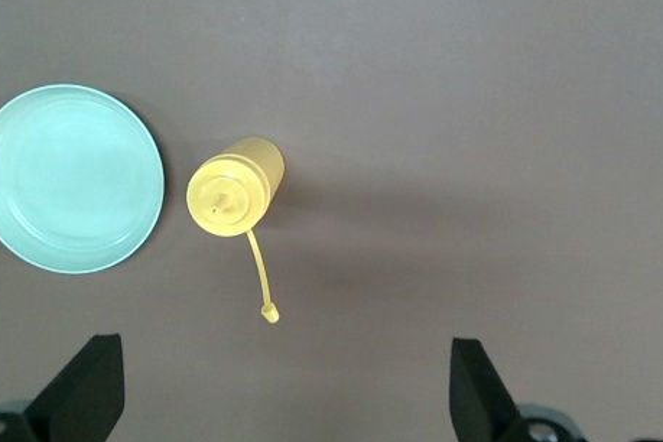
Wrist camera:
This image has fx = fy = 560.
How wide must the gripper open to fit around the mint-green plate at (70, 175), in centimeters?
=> ~19.9 cm.
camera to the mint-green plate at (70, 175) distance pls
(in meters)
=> ~0.591 m.
